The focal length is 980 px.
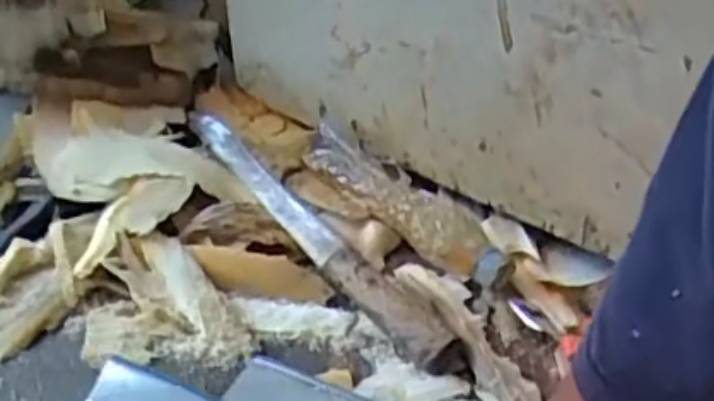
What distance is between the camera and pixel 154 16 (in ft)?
3.327

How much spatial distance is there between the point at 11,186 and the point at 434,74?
1.316 feet

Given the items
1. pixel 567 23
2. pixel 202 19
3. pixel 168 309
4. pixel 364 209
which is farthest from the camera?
pixel 202 19

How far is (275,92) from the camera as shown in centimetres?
101.1

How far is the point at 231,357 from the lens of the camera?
0.763m

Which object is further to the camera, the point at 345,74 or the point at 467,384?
the point at 345,74

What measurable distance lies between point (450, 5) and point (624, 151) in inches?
6.92

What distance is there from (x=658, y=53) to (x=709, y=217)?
0.387 metres

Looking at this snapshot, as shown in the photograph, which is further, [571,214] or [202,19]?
[202,19]

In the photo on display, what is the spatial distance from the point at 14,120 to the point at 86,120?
9.5 cm

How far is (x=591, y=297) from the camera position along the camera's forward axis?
0.800 metres

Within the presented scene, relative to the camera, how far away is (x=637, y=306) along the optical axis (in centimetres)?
35.2

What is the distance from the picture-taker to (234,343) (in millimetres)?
770

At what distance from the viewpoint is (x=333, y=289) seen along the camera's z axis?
81.7 centimetres

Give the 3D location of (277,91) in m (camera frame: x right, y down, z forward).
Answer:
(-0.082, -0.112, 1.013)

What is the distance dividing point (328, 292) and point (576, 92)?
0.256 meters

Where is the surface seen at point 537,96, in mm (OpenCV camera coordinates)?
(139, -80, 766)

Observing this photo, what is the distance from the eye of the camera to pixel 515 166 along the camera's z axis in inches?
31.93

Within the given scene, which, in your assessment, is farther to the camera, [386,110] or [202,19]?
[202,19]

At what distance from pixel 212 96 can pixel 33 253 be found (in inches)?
10.60

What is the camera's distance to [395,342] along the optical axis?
2.501 ft

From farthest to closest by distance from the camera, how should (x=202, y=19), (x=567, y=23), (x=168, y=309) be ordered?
(x=202, y=19)
(x=168, y=309)
(x=567, y=23)

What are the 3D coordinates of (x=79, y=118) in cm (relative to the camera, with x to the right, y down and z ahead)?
(-25.9, -7.6, 91.2)
